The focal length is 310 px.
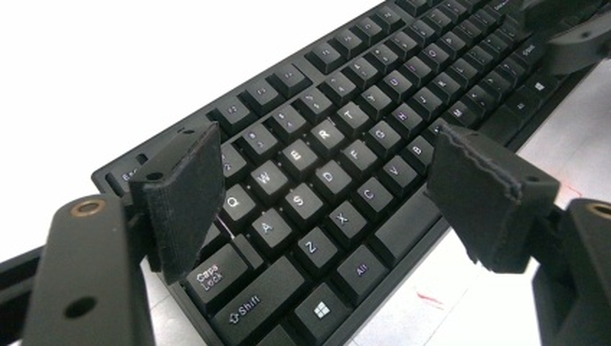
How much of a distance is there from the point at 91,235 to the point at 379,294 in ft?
0.364

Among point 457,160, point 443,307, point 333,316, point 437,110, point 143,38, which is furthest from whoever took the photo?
point 143,38

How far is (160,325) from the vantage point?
132 millimetres

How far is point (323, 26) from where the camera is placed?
0.746 ft

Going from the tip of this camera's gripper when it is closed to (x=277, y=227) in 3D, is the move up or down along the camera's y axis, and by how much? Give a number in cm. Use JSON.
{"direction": "down", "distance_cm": 2.8}

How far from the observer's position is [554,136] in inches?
7.95

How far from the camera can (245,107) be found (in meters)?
0.160

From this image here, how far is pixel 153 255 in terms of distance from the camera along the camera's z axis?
0.078 meters

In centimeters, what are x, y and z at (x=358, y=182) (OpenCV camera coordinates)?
(2.6, 0.5, 15.4)

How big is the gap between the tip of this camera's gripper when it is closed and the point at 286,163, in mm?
46

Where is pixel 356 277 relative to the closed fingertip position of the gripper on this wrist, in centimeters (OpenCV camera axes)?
(1.7, 4.9, 2.4)

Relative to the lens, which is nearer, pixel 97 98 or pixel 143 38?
pixel 97 98

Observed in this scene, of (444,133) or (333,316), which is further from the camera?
(333,316)

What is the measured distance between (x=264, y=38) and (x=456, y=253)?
0.180m

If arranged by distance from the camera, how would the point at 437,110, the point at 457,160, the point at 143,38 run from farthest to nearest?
the point at 143,38
the point at 437,110
the point at 457,160

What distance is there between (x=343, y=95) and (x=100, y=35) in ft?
0.539

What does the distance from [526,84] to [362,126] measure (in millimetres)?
115

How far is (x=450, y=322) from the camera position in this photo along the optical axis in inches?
5.69

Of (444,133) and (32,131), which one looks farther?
(32,131)

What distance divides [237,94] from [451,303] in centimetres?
15.1

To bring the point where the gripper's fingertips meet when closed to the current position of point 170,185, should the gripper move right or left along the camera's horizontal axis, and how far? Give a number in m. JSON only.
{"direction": "left", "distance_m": 0.037}

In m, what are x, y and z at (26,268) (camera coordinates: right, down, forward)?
(-0.058, 0.020, 0.065)

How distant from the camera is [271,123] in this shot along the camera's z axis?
16.0 cm

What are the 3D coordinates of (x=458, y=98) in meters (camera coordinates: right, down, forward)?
(0.092, -0.044, 0.186)

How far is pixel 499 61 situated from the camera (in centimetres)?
20.3

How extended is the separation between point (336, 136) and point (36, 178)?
0.498 ft

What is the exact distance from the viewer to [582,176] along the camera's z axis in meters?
0.190
